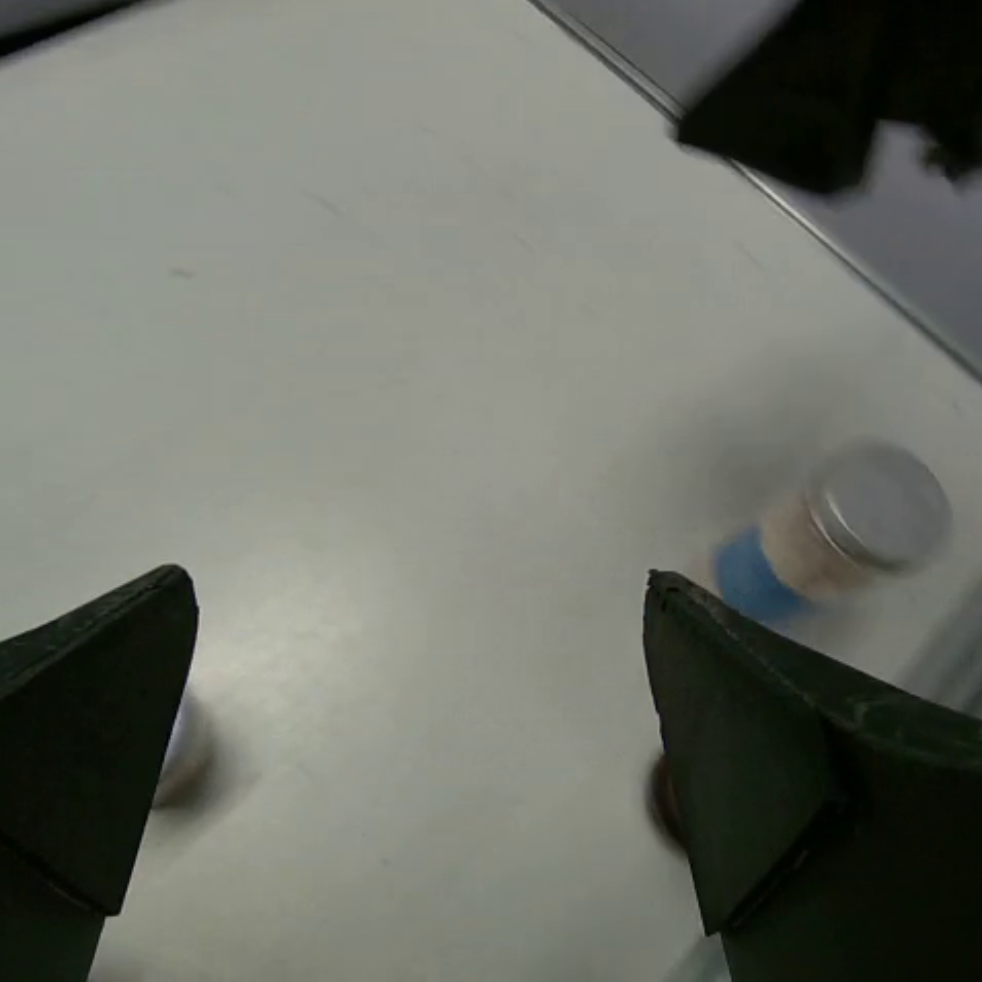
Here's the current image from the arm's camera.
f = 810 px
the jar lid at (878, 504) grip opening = 2.2 inches
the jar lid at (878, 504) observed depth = 13.6 inches
